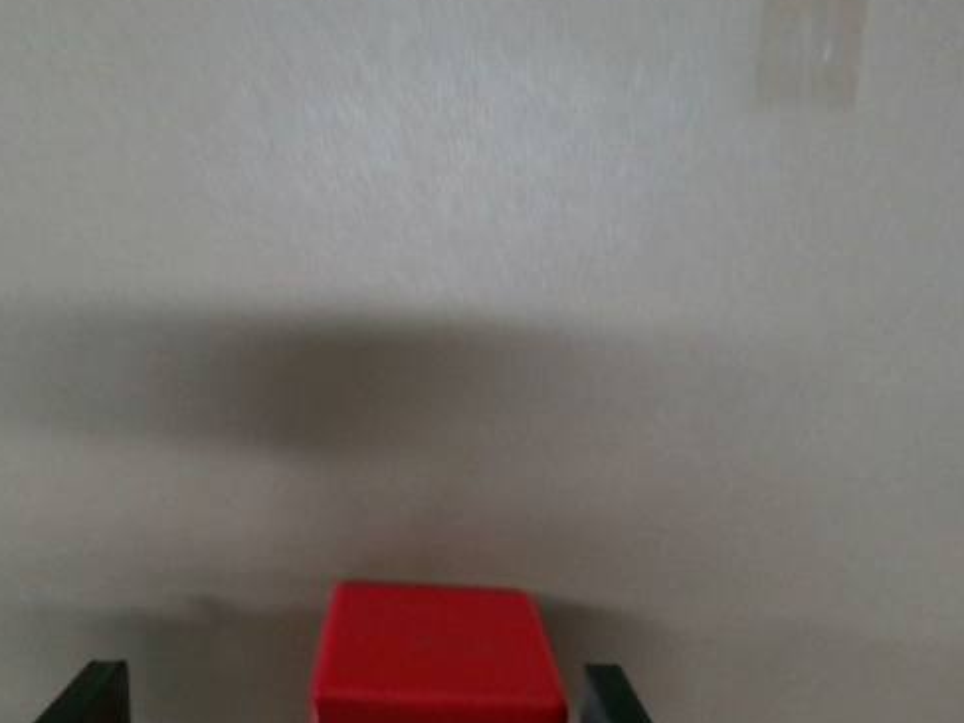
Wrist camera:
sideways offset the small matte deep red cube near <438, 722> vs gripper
1.7 centimetres right

